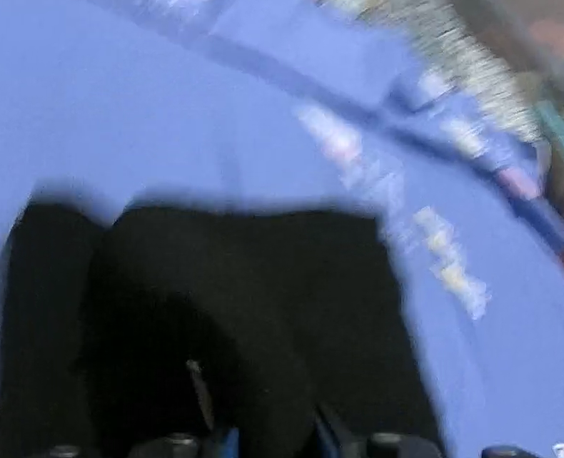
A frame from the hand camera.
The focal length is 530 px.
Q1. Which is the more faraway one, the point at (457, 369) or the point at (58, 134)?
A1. point at (457, 369)

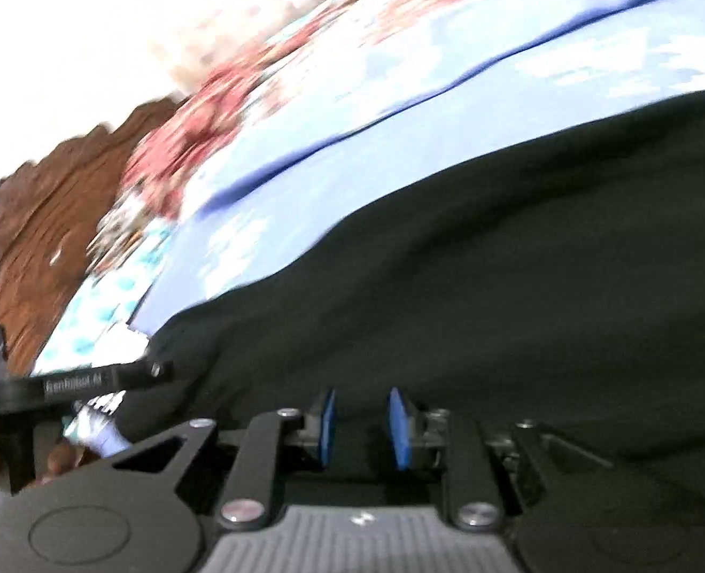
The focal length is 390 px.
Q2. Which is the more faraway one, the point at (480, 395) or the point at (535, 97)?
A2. point at (535, 97)

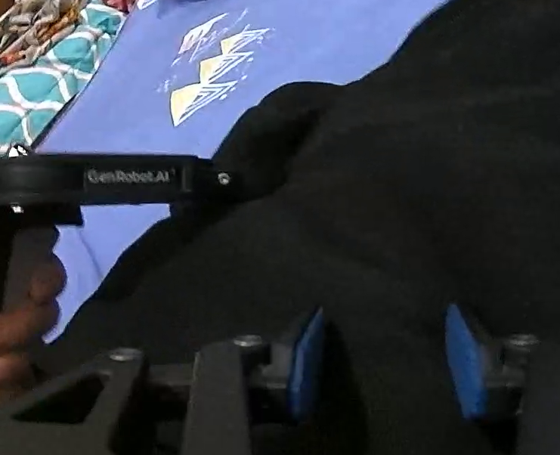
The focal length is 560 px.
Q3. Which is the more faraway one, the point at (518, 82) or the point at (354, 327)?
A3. point at (518, 82)

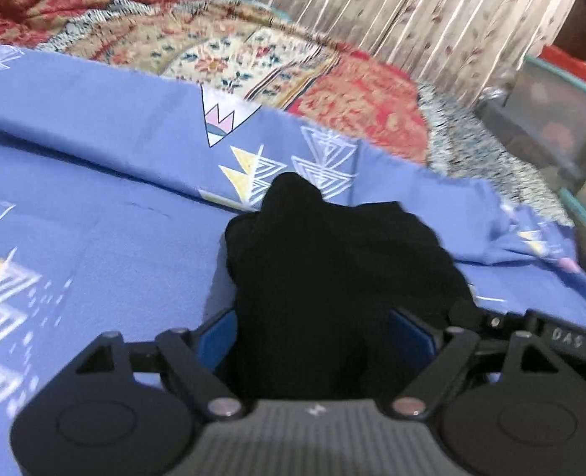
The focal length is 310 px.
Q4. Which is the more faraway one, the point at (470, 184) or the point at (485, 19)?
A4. point at (485, 19)

